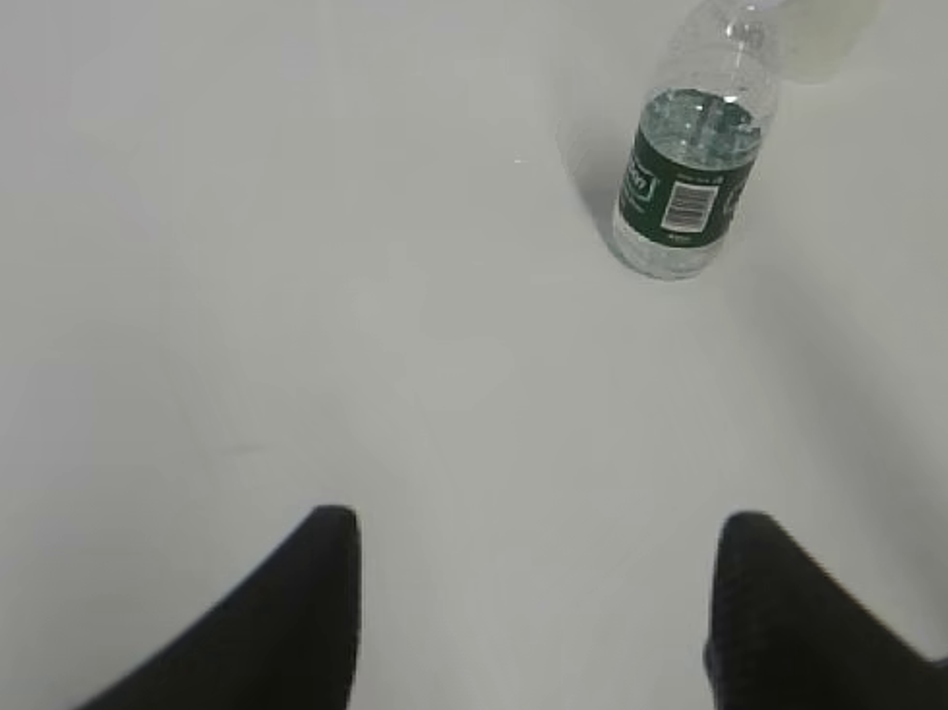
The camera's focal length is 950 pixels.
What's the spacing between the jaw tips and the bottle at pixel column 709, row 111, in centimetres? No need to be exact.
30
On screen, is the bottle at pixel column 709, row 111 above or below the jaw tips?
above
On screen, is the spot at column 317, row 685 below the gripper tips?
yes
